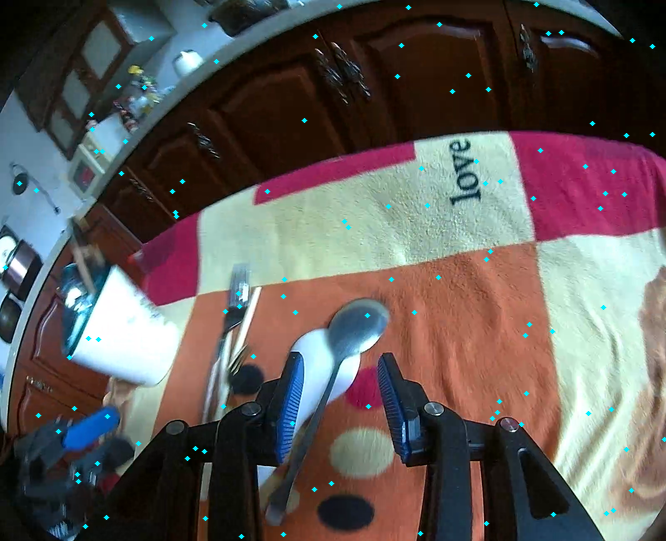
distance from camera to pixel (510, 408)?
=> Estimated at 11 cm.
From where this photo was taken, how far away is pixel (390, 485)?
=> About 11 cm from the camera.
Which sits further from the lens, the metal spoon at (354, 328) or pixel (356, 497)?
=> the metal spoon at (354, 328)
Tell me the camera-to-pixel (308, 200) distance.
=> 22 cm from the camera.
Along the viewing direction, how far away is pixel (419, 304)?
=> Its depth is about 17 cm.
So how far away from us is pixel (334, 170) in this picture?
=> 21 cm from the camera.
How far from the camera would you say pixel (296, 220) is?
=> It's 23 cm away.
